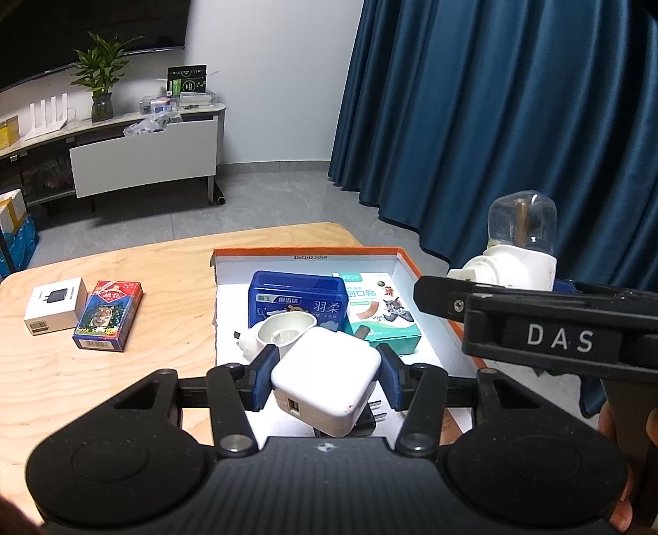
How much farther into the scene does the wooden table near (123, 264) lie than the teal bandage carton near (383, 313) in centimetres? Approximately 4.3 centimetres
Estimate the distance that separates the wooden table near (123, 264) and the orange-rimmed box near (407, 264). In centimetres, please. Approximately 35.3 centimetres
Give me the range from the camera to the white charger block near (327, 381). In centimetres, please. Approximately 11.6 centimetres
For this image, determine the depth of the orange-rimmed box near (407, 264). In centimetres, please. Approximately 34.3 centimetres
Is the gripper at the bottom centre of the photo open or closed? The gripper is partly open, with its jaws on either side of an object.
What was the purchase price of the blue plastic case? The price of the blue plastic case cannot be determined from the photo.
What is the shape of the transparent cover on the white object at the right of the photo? A rounded dome
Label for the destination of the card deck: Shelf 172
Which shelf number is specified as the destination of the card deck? Shelf 172
